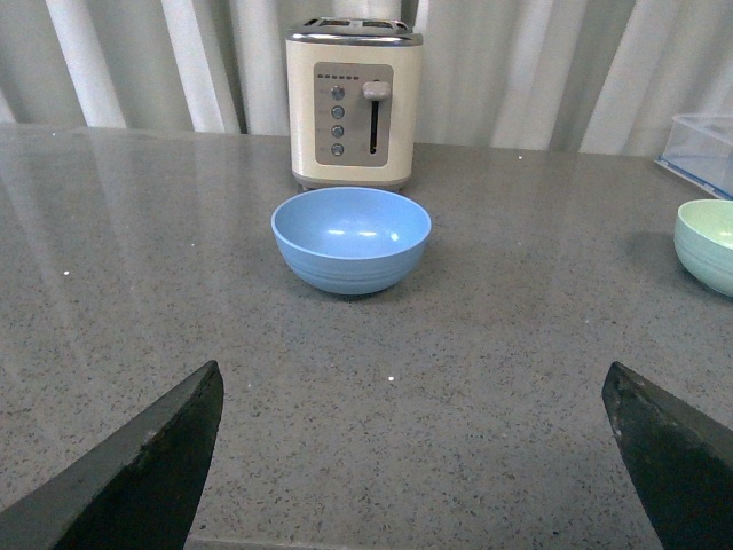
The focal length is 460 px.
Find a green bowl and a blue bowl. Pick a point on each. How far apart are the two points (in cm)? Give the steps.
Green bowl: pixel (709, 243), depth: about 38.7 cm
Blue bowl: pixel (352, 240), depth: about 45.3 cm
Gap in the image plane: about 30.8 cm
Depth gap = 45.3 - 38.7 = 6.6 cm
Total distance = sqrt(gap in the image plane^2 + depth gap^2) = sqrt(30.8^2 + 6.6^2) = 31.5 cm
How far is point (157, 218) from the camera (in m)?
0.508
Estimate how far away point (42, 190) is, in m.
0.560
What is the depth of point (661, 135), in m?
0.770
